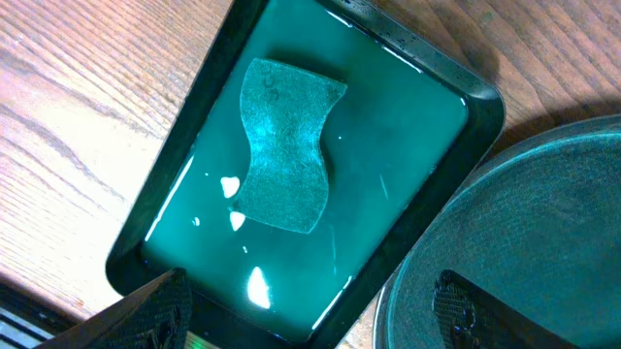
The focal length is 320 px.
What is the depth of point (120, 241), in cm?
24.1
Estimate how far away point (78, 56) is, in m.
0.241
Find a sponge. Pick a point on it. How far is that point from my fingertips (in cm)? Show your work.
Where the fingertips would meet: pixel (309, 286), depth ≈ 9.5 cm
Sponge: pixel (286, 145), depth ≈ 22.2 cm
Ahead = object depth − fingertip depth = 22.2 − 9.5 = 12.7 cm
Right of the fingertips ≈ -1.7 cm
Down from the fingertips ≈ -5.4 cm
Distance = √(ahead² + right² + down²) = √(12.7² + (-1.7)² + (-5.4)²) = 13.9 cm
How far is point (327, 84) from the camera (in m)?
0.212
